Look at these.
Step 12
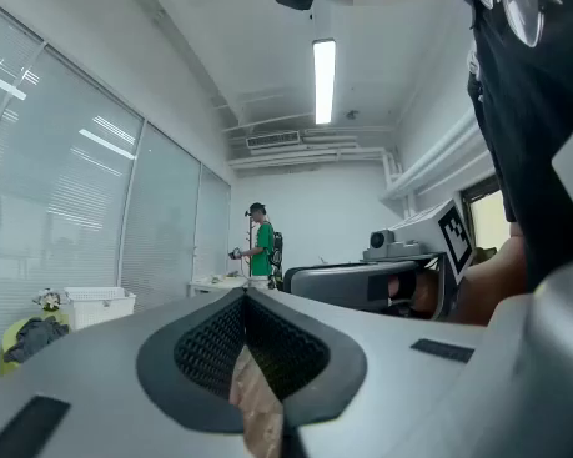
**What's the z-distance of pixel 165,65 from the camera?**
1.3 m.

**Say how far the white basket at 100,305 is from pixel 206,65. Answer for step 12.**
2.5 m.

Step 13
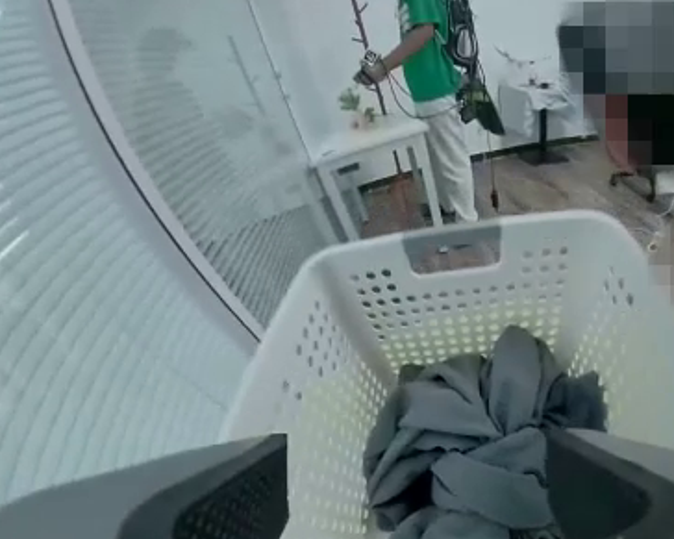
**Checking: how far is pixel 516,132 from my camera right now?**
2.0 m.

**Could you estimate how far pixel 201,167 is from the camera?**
0.6 m.

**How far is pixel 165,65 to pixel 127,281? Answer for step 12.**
2.3 m.

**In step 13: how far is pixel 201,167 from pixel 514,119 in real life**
2.5 m.

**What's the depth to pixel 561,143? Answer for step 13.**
2.3 m.

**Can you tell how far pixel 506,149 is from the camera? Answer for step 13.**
2.5 m.

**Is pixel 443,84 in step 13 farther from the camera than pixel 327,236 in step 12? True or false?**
False.

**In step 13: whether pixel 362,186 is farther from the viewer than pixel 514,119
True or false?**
True.

